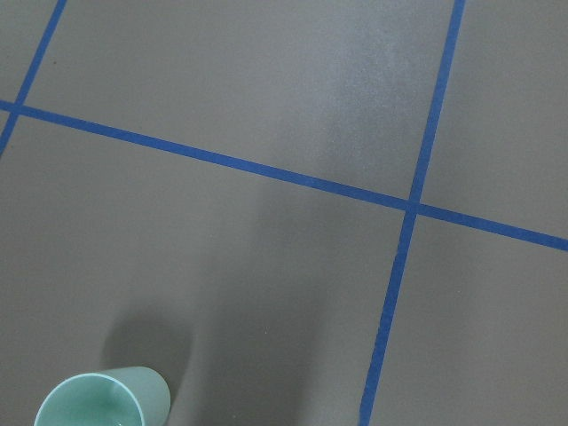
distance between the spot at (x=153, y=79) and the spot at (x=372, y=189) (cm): 24.2
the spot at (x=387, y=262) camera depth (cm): 36.2
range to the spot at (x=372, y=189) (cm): 37.4
